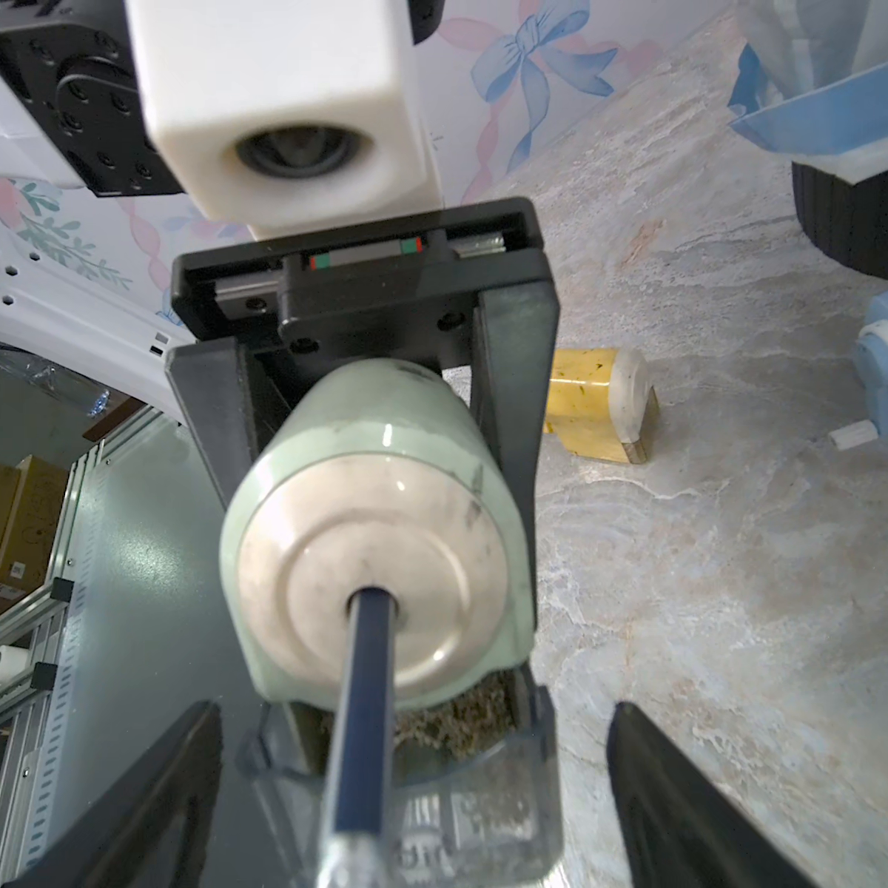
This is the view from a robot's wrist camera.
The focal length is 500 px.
Is the yellow sharpener at (x=603, y=405) beyond where the jaws end up after a 7.2 inches advance along their pointing direction? Reply YES or NO. YES
The gripper must shift which way to line up with the yellow sharpener at (x=603, y=405), left or right? Use a full sentence. The yellow sharpener at (x=603, y=405) lies to the gripper's right.
